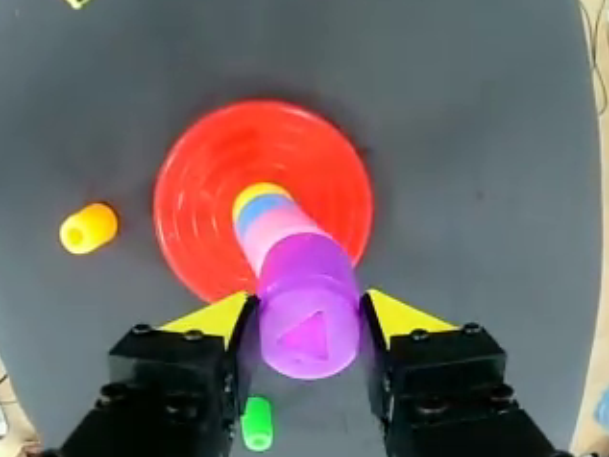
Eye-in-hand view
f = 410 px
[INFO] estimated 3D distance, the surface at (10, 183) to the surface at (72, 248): 110 millimeters.
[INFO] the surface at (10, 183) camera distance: 290 millimeters.
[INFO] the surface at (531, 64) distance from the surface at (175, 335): 406 millimeters.
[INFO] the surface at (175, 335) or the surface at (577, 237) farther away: The surface at (577, 237).
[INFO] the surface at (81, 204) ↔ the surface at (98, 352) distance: 139 millimeters.
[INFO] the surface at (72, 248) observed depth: 258 millimeters.
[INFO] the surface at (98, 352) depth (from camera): 333 millimeters.
